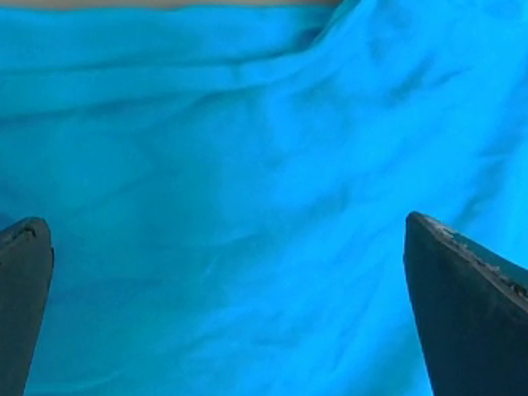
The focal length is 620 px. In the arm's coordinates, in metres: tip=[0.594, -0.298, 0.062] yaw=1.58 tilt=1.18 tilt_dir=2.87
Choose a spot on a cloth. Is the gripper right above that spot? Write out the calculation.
Cloth: at (224, 162)
Where the gripper would land: (169, 239)
Error right in the image ≈ 0.017 m
Error up in the image ≈ 0.024 m
Image right, in the arm's axes = (cos(yaw), sin(yaw)) = (cos(1.58), sin(1.58)) = (-0.009, 1.000)
Image up, in the arm's axes = (-sin(yaw), cos(yaw)) = (-1.000, -0.009)
Move = error right * image right + error up * image up = 0.017 * (-0.009, 1.000) + 0.024 * (-1.000, -0.009) = (-0.024, 0.017) m
Target = tip + move = (0.594, -0.298) + (-0.024, 0.017) = (0.570, -0.281) m
Length of the move = sqrt((-0.024)^2 + 0.017^2) = 0.029 m
Lined up (within 0.02 m)? 0.029 >= 0.02, so no
